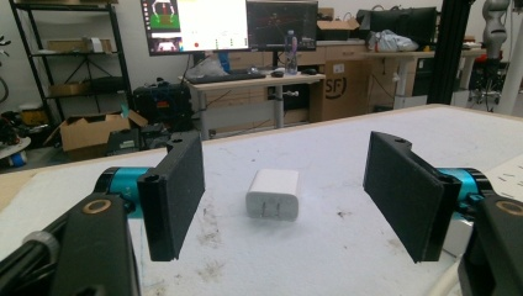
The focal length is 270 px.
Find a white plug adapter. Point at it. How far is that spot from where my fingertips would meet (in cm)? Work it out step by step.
Where the fingertips would meet: at (284, 165), depth ≈ 11.4 cm
White plug adapter: at (271, 197), depth ≈ 23.5 cm
Forward = object depth - fingertip depth = 23.5 - 11.4 = 12.1 cm
Right of the fingertips ≈ -0.1 cm
Down from the fingertips ≈ 3.6 cm
Distance = sqrt(forward^2 + right^2 + down^2) = sqrt(12.1^2 + (-0.1)^2 + 3.6^2) = 12.6 cm
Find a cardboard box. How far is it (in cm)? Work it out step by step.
Pixel: (341, 95)
Edge pixels: (311, 91), (368, 91)
Apparent span = 368 - 311 = 57 px
True span ≈ 62.4 cm
Distance from the camera = focal length * true span / apparent span = 270 * 62.4 / 57 = 295.6 cm
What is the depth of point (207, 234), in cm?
22.8
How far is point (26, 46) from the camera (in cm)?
244.9
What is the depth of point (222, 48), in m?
1.737
